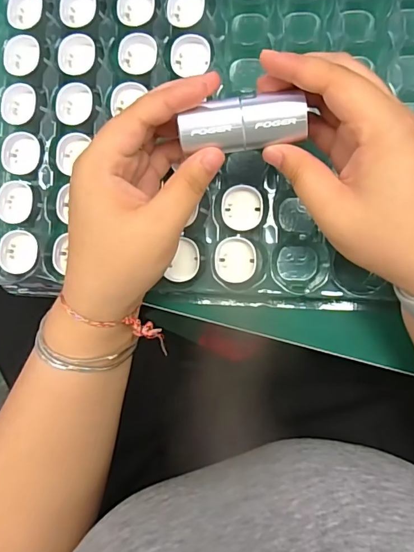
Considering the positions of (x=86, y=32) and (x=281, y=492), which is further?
(x=86, y=32)

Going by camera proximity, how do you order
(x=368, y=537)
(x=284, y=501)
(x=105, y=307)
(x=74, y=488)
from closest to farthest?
1. (x=368, y=537)
2. (x=284, y=501)
3. (x=105, y=307)
4. (x=74, y=488)

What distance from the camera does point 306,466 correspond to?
24.5 cm

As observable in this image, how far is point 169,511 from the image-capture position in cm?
25.2

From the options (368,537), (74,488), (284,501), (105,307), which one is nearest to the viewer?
(368,537)

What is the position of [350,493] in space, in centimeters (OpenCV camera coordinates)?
(7.0, 10.4, 22.6)

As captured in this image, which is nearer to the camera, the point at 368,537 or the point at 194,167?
the point at 368,537

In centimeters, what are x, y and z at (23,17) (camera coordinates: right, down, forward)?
(-14.0, -19.7, 32.7)

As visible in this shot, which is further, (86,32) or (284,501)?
(86,32)

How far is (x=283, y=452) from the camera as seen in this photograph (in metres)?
0.261

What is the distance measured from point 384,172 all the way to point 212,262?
13.1 cm

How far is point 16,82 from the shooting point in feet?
1.052

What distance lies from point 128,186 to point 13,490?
0.625 feet

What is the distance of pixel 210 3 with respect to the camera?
301mm

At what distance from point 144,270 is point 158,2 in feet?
0.653

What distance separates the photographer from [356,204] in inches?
8.54

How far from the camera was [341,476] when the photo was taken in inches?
9.25

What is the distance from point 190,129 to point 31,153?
0.157m

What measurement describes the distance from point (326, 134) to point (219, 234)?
0.098 metres

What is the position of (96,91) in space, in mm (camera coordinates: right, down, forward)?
(-79, -132, 311)

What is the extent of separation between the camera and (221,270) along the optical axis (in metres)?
0.310

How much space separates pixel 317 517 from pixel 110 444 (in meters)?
0.148

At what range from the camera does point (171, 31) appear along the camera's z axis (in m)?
0.304
